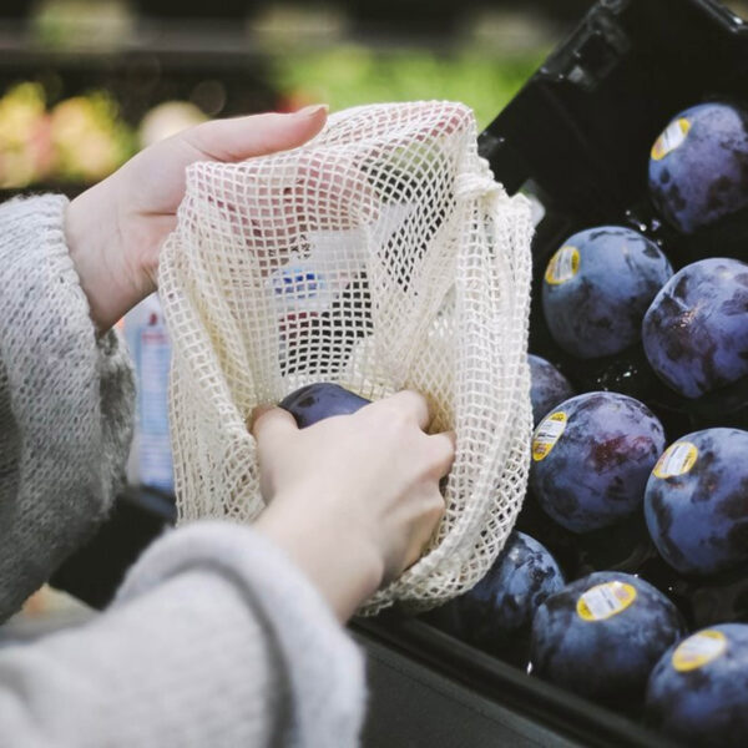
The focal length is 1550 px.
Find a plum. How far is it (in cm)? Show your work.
Position in the image: (604, 636)
Edge pixels: (531, 660), (680, 613)
Size in pixels = sqrt((680 - 531)^2 + (660 - 613)^2) = 156 px
True size: about 6.1 cm
Depth = focal length * true size / size in pixels = 1550 * 6.1 / 156 = 60.6 cm
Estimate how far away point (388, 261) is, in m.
0.716
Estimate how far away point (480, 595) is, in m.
0.659
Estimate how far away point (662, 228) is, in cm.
77.6
